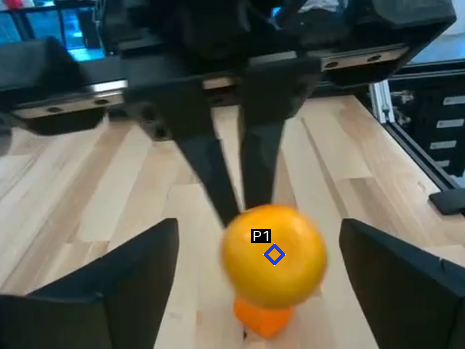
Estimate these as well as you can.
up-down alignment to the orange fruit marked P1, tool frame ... 5 millimetres down
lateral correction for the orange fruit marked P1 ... 3 millimetres right
